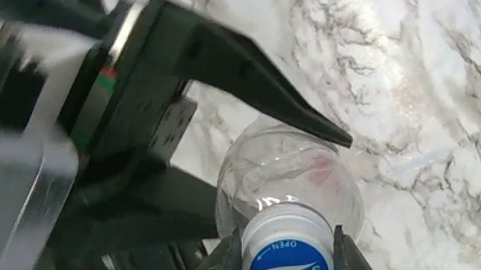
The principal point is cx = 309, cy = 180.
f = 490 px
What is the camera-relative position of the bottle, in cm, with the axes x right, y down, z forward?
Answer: (-0.8, 0.4, 18.4)
